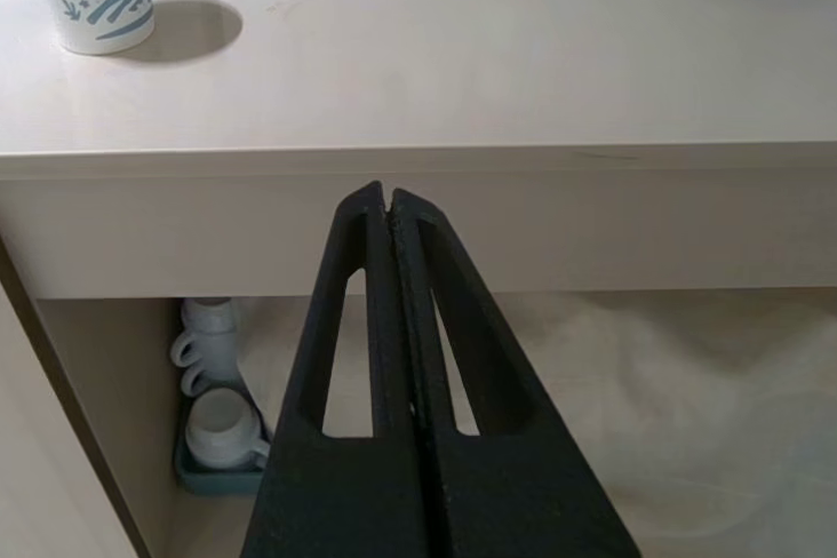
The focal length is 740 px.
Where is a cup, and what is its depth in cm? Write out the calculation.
Location: (228, 444)
Endpoints: (207, 391), (237, 468)
Apparent size = √((237 - 207)² + (468 - 391)²) = 83 px
True size ≈ 7.9 cm
Distance = focal length · true size / apparent size = 740 · 7.9 / 83 = 70.4 cm
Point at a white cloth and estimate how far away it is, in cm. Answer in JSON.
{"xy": [803, 421], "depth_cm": 62.5}
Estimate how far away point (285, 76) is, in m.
0.378
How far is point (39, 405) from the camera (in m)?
0.464
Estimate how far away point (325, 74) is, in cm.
37.6
